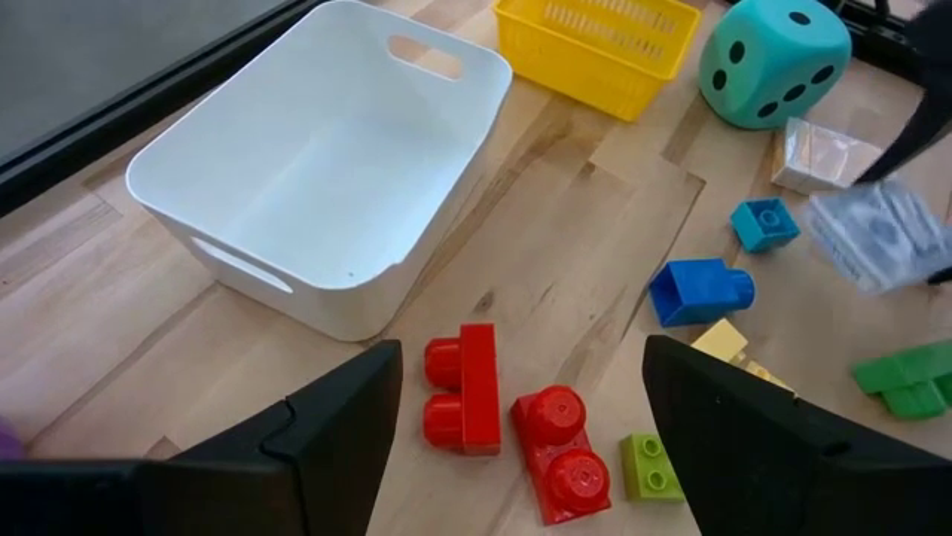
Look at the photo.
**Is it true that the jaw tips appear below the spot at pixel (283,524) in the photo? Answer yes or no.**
No.

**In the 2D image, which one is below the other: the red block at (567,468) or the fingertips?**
The red block at (567,468).

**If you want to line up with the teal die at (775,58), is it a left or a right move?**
Right.

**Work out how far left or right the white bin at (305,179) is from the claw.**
Left 13.3 centimetres.

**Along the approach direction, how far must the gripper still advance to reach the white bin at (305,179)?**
24.1 centimetres.

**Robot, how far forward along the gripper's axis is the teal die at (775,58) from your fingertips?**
30.5 centimetres.

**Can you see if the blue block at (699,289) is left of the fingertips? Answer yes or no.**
No.

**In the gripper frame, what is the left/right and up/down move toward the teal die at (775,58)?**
Right 21.6 centimetres; up 8.5 centimetres.

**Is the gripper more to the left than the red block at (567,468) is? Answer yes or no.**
Yes.

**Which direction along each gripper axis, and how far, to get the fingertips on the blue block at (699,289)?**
Right 12.2 centimetres; down 5.3 centimetres; forward 17.4 centimetres.

